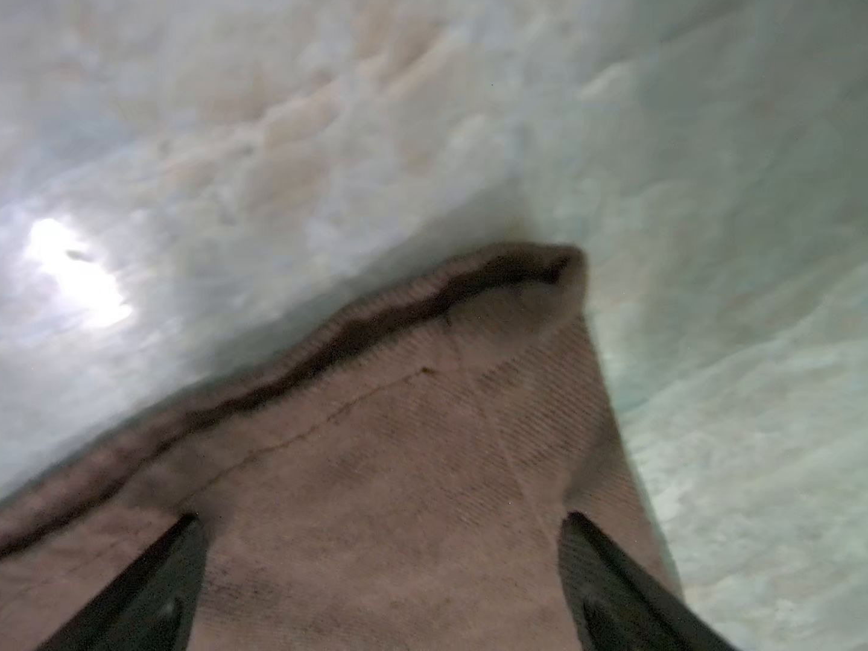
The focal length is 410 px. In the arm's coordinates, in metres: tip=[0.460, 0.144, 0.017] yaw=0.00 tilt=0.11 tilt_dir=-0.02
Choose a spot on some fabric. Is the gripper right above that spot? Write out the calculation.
Fabric: pixel (382, 473)
Going straight down, the gripper lands at: (374, 515)
Offset right in the image ~ 0.002 m
Offset up in the image ~ 0.013 m
Image right, in the arm's axes = (cos(yaw), sin(yaw)) = (cos(0.00), sin(0.00)) = (1.000, 0.000)
Image up, in the arm's axes = (-sin(yaw), cos(yaw)) = (0.000, 1.000)
Move = offset right * image right + offset up * image up = 0.002 * (1.000, 0.000) + 0.013 * (0.000, 1.000) = (0.002, 0.013) m
Goal = tip + move = (0.460, 0.144) + (0.002, 0.013) = (0.462, 0.157) m
Length of the move = sqrt(0.002**2 + 0.013**2) = 0.013 m
Lined up (within 0.02 m)? 0.013 < 0.02, so yes
